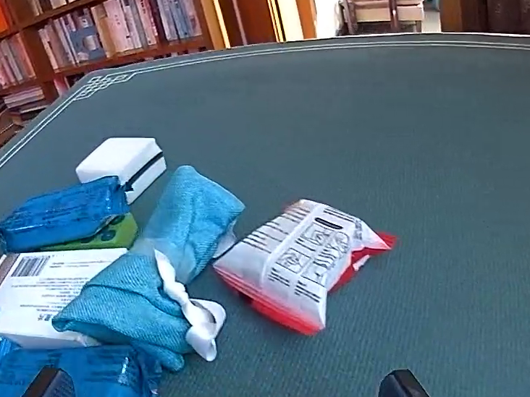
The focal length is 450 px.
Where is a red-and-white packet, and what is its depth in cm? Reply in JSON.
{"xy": [303, 259], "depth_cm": 19.1}
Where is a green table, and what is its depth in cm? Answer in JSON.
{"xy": [477, 209], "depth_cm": 21.8}
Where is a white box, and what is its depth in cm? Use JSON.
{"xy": [35, 288], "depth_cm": 23.4}
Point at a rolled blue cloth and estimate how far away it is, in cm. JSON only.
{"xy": [166, 259], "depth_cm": 19.6}
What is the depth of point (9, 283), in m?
0.246
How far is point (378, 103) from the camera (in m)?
0.332
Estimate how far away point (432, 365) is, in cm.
16.2
